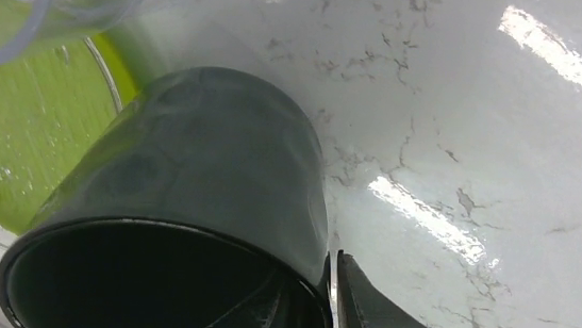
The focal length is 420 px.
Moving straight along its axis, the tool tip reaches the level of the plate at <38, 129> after 3 inches.
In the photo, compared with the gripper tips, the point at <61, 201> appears higher.
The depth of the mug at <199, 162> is 5 inches.
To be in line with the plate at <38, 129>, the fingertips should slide 6 inches left.
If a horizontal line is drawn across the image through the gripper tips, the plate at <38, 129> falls above it.
